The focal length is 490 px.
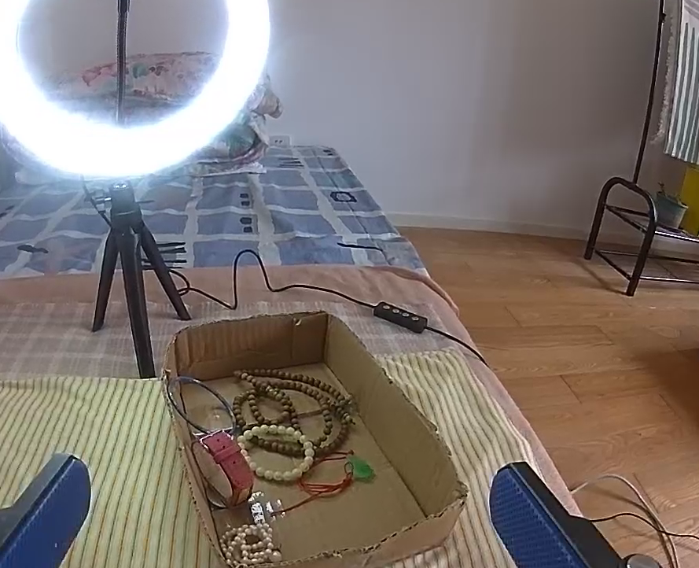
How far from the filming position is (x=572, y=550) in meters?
0.07

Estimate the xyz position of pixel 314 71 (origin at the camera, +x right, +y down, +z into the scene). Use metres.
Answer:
(-0.105, -0.758, 1.616)

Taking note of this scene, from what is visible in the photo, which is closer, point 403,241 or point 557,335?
point 403,241

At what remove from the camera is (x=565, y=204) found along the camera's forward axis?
2.02 meters

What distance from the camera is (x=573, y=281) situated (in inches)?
65.37

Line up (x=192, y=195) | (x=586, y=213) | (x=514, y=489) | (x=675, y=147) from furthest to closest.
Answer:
1. (x=586, y=213)
2. (x=675, y=147)
3. (x=192, y=195)
4. (x=514, y=489)

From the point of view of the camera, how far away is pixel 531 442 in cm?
46.0

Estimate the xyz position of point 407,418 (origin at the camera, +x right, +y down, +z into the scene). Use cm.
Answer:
(4.8, 10.6, 37.6)

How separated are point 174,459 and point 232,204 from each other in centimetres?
73.3

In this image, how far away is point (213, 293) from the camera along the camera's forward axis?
0.63 m

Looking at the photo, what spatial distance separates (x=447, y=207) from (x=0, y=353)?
1.75 m

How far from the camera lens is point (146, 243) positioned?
1.569 ft

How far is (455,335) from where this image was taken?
62.1 cm

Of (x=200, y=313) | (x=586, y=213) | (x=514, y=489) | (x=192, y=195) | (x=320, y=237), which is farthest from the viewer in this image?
(x=586, y=213)

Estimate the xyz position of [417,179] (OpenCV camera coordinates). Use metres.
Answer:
(0.271, -0.409, 1.875)

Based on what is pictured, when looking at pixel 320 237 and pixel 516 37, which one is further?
pixel 516 37

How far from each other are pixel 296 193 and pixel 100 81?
0.58m

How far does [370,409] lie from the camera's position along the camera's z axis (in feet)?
1.39

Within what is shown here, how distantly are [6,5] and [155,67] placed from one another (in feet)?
2.84

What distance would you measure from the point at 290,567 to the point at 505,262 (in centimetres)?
163.8

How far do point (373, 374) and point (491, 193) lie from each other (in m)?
1.69

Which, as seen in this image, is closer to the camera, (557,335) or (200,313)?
(200,313)

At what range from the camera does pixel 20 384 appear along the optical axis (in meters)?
0.41
